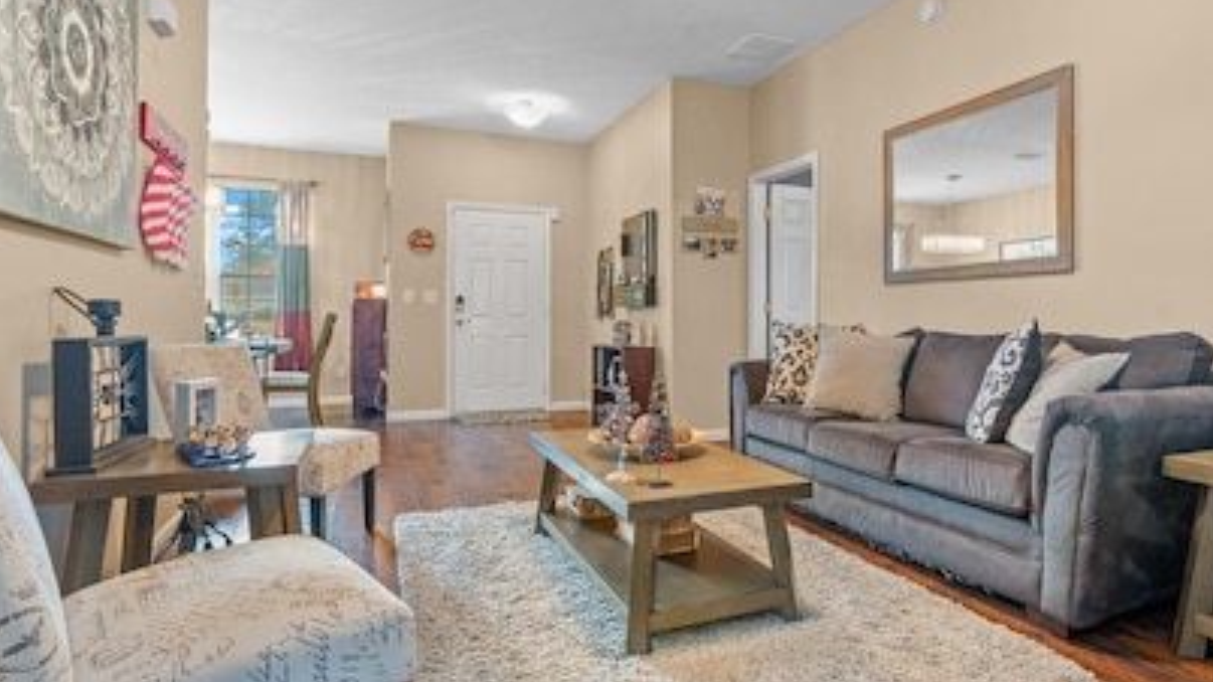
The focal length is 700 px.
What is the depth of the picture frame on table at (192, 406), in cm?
194.3
